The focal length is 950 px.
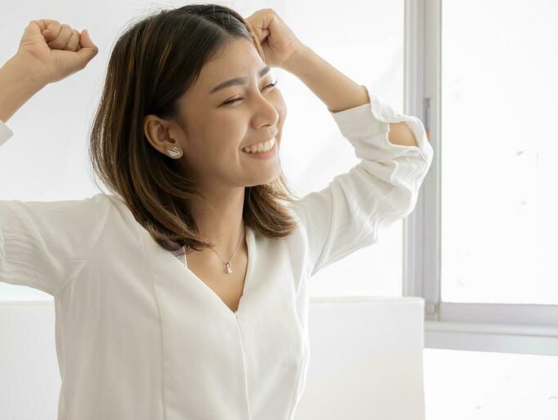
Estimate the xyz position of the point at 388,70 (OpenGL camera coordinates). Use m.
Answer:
(0.35, 0.45, -3.06)

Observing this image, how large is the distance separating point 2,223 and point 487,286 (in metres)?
2.10

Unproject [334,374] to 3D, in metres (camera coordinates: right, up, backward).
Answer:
(0.13, -0.40, -2.28)

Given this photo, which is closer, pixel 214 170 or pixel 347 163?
pixel 214 170

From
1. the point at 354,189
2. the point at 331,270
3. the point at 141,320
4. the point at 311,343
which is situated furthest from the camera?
the point at 331,270

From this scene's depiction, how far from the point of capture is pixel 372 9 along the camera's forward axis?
119 inches

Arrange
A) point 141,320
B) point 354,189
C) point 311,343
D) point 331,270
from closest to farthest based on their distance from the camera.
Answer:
point 141,320
point 354,189
point 311,343
point 331,270

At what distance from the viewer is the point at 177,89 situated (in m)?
1.39

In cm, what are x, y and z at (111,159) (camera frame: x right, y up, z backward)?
(-25, 8, -142)

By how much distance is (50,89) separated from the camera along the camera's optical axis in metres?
2.04

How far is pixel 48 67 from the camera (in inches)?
53.4

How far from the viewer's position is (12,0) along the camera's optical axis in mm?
1962

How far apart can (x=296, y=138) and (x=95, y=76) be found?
0.73 meters

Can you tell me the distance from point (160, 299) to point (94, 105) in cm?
98

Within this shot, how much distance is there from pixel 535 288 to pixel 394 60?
2.76 feet

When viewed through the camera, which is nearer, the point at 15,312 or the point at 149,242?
the point at 149,242

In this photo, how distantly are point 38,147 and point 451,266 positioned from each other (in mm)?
1572

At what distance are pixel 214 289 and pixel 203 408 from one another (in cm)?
19

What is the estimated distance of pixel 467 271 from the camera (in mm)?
3077

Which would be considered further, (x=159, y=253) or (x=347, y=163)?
(x=347, y=163)

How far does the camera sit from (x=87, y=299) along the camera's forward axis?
128 centimetres

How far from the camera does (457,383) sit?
2991 millimetres

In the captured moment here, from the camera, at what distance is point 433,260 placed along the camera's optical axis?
3131mm
